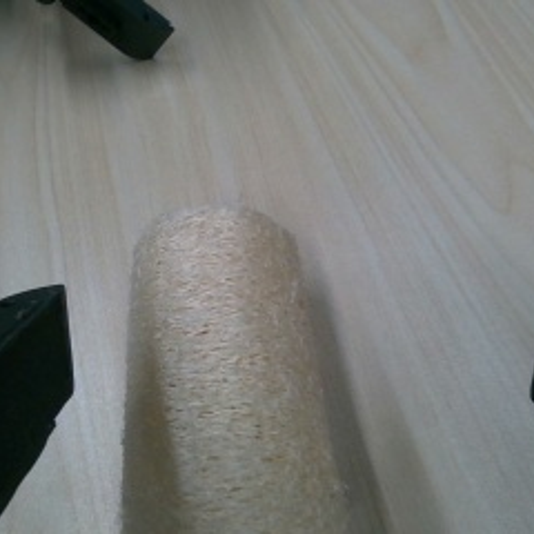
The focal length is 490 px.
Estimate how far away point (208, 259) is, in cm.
11.0
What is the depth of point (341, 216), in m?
0.17
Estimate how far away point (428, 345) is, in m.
0.14
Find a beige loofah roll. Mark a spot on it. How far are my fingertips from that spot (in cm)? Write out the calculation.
Where the fingertips would meet: at (291, 294), depth ≈ 11.2 cm
Beige loofah roll: at (228, 472), depth ≈ 8.9 cm
Ahead = object depth − fingertip depth = 8.9 − 11.2 = -2.3 cm
Right of the fingertips ≈ -1.3 cm
Down from the fingertips ≈ 3.1 cm
Straight-line distance = √(ahead² + right² + down²) = √((-2.3)² + (-1.3)² + 3.1²) = 4.1 cm
